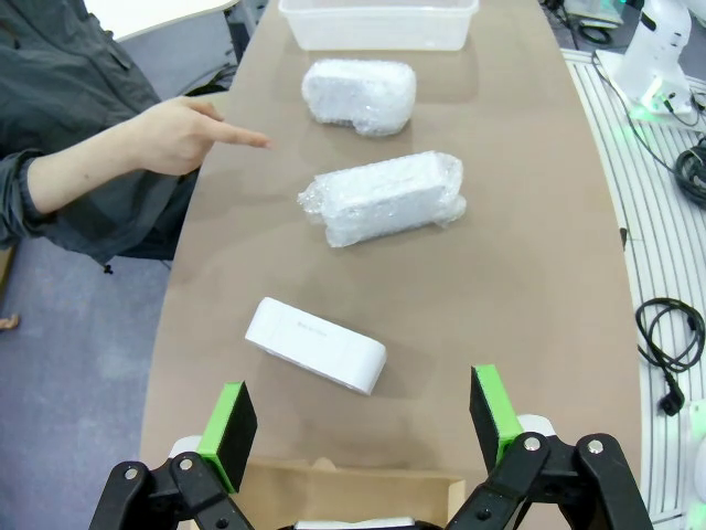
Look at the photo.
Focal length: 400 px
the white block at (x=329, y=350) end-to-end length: 134 mm.
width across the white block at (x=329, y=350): 49 mm.
